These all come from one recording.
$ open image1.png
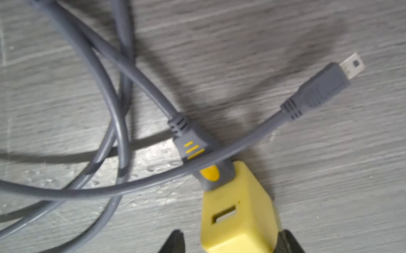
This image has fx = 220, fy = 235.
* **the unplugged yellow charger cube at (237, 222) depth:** 0.09 metres
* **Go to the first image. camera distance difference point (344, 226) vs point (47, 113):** 0.04 metres
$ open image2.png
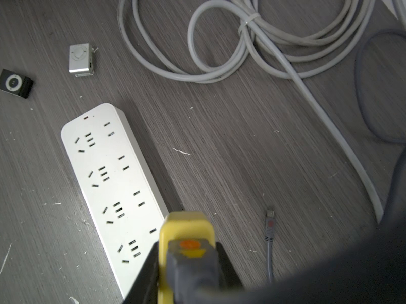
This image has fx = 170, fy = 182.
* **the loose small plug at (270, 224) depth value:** 0.21 metres
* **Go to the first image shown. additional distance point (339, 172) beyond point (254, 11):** 0.04 metres
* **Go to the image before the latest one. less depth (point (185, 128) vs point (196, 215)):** point (185, 128)
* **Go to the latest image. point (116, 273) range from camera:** 0.17 metres
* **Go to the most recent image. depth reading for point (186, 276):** 0.06 metres
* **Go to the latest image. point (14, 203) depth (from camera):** 0.20 metres
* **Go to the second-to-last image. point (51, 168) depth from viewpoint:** 0.12 metres
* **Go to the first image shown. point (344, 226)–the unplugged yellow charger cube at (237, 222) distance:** 0.10 metres
